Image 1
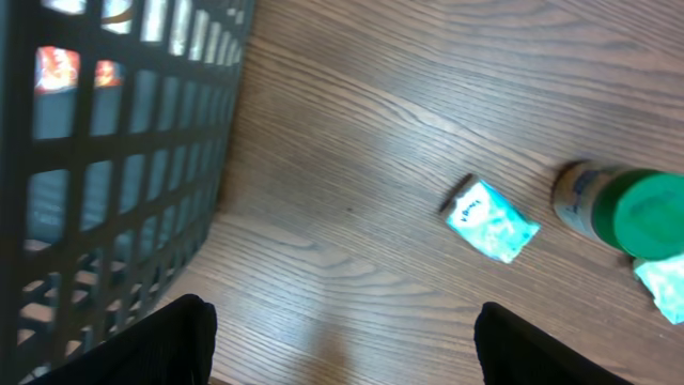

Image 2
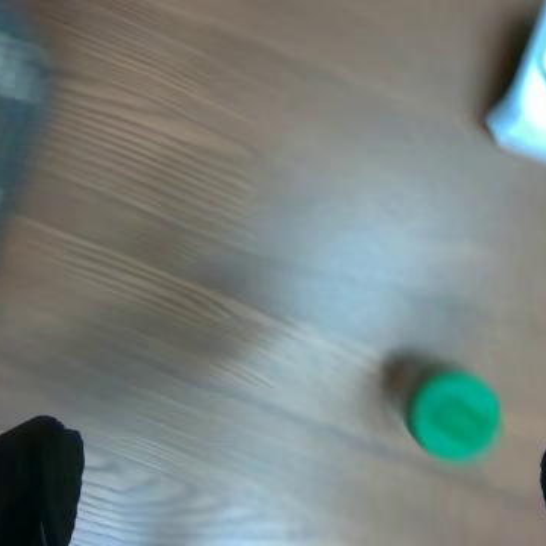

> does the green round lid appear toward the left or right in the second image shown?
right
